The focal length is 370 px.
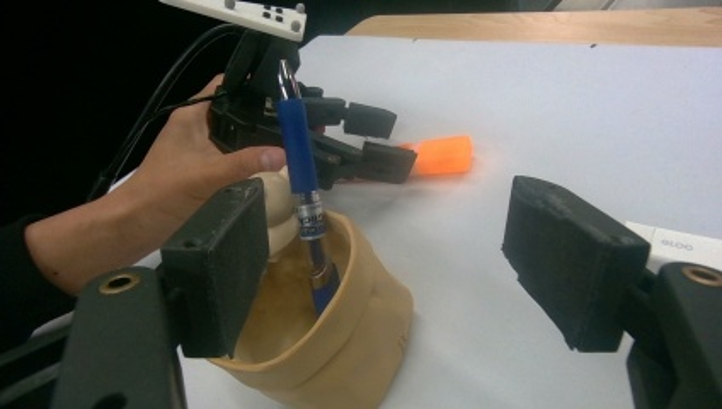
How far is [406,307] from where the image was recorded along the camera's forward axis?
0.183 meters

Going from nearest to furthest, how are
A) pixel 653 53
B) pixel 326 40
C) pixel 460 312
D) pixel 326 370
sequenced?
pixel 326 370, pixel 460 312, pixel 653 53, pixel 326 40

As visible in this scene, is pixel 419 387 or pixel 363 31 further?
pixel 363 31

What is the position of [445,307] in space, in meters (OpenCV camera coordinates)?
(0.045, 0.055, 0.198)

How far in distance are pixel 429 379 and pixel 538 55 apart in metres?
0.295

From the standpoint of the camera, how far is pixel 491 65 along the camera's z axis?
13.65 inches

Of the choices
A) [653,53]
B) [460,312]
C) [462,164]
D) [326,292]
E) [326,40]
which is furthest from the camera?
[326,40]

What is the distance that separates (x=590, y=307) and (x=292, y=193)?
11.6 centimetres

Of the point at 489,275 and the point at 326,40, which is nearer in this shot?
the point at 489,275

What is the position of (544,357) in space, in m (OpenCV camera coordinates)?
(0.082, 0.069, 0.165)

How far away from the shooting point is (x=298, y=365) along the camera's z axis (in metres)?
0.128

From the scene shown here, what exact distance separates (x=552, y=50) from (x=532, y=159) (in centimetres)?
14.4

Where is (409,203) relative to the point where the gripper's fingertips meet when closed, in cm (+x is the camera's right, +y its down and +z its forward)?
(2.6, -0.7, 14.8)

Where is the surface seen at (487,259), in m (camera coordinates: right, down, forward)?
(0.072, 0.031, 0.209)

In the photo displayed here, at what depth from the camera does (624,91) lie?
261 millimetres

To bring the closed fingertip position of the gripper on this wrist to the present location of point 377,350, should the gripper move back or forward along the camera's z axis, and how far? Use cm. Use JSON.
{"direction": "forward", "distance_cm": 4.4}

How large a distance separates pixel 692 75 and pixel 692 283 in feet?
0.886

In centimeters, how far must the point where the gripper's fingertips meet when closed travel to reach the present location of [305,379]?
6.7

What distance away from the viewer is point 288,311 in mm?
203

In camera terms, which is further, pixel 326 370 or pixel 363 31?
pixel 363 31

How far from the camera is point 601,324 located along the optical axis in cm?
7.4

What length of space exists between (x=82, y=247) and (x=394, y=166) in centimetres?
21.6

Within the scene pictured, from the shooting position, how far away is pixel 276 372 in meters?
0.126

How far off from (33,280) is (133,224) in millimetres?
76

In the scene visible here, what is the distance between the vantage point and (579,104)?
269 millimetres

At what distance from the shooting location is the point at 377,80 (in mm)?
408

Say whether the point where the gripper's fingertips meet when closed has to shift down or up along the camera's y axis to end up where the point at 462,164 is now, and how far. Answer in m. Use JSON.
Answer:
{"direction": "up", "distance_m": 0.034}
